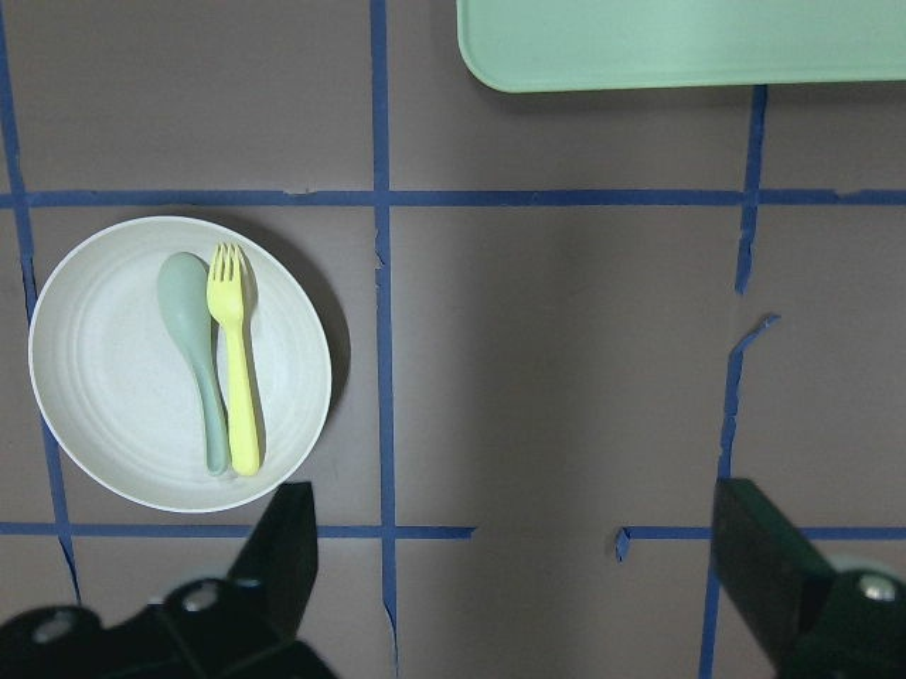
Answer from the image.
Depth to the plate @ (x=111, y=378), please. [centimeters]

45.4 centimeters

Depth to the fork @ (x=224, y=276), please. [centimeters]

42.4 centimeters

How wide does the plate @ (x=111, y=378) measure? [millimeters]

192 millimeters

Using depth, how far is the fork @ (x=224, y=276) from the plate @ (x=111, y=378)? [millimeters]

115 millimeters

